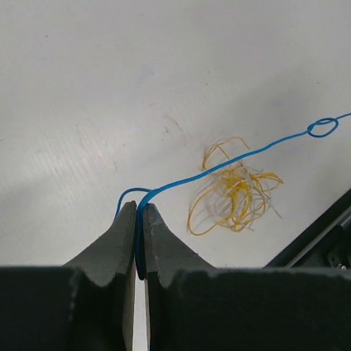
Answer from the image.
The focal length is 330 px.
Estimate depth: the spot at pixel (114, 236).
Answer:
9.9 centimeters.
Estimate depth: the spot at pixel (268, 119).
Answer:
47.6 centimeters.
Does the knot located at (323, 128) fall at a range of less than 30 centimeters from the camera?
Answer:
No.
